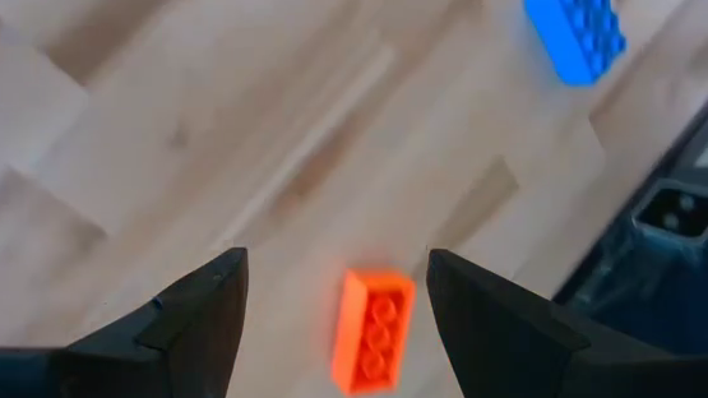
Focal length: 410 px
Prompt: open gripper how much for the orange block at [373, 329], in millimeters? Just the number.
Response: 39

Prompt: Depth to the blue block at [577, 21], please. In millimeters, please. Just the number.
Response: 226

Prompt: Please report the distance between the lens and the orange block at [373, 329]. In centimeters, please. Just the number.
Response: 22.5

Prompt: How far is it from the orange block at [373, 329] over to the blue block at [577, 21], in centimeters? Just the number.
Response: 20.5

